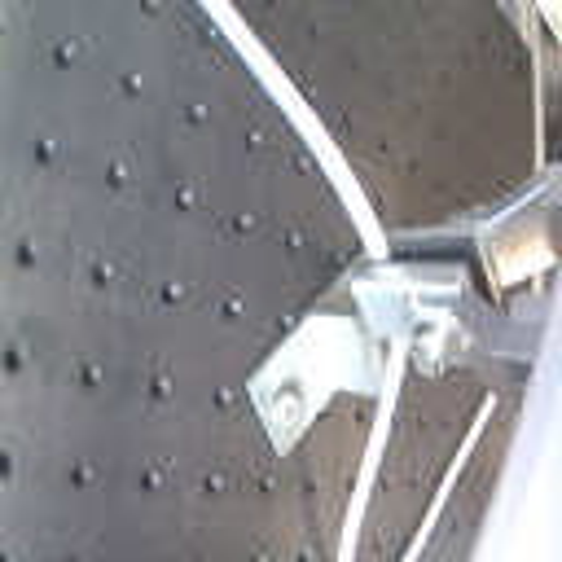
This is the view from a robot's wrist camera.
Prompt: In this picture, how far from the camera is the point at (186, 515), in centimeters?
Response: About 16.8 cm from the camera.

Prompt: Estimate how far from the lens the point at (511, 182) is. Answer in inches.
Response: I'd estimate 12.6 in.

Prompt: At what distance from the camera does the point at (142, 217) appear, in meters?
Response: About 0.160 m.

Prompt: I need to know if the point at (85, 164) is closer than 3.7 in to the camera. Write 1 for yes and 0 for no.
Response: 0

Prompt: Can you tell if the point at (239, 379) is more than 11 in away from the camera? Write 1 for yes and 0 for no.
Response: 0

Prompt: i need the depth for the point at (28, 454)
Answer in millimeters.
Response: 135 mm or so.

